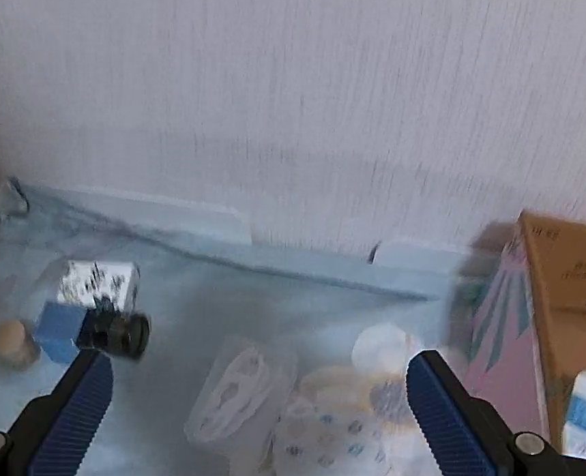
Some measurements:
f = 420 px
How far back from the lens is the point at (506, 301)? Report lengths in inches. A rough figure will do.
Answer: Approximately 10 inches
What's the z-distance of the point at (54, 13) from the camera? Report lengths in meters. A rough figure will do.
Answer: Approximately 0.23 meters
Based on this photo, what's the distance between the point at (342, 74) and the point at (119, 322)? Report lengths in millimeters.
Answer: Approximately 219 millimeters
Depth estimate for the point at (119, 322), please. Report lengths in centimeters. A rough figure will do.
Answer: Approximately 27 centimeters
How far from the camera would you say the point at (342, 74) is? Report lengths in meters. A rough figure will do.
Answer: Approximately 0.23 meters
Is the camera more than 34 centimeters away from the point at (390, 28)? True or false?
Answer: False
